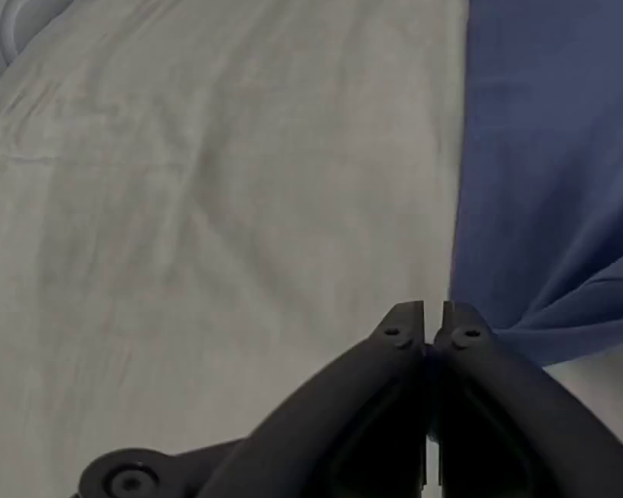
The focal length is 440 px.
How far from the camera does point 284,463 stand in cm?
6.5

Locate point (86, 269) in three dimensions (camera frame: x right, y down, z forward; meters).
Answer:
(-0.154, 0.023, 0.283)

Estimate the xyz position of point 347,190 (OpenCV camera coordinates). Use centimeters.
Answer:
(1.8, -3.0, 22.4)

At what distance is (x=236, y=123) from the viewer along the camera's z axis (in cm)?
29.2

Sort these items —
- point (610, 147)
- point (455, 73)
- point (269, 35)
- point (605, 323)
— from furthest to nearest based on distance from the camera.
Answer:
point (269, 35)
point (455, 73)
point (610, 147)
point (605, 323)

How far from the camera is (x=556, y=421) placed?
0.06 meters

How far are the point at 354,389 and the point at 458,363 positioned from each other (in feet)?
0.07

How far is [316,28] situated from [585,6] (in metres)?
0.21

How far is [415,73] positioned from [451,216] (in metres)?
0.11

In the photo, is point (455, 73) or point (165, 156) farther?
point (165, 156)

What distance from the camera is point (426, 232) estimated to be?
0.19m

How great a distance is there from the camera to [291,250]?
0.724 ft

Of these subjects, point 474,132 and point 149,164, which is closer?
point 474,132

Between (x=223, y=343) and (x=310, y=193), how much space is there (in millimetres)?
89

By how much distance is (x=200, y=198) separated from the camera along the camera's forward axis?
26.8 cm

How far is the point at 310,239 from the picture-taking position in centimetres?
21.9

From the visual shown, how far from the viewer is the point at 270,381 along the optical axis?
193mm

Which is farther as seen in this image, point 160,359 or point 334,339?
point 160,359

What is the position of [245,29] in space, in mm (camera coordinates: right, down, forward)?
(-70, -197, 369)

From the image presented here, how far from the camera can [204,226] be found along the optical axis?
255 mm

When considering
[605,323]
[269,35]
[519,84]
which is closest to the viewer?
[605,323]

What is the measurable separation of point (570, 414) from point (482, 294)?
0.10 m

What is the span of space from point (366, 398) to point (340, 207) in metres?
0.15
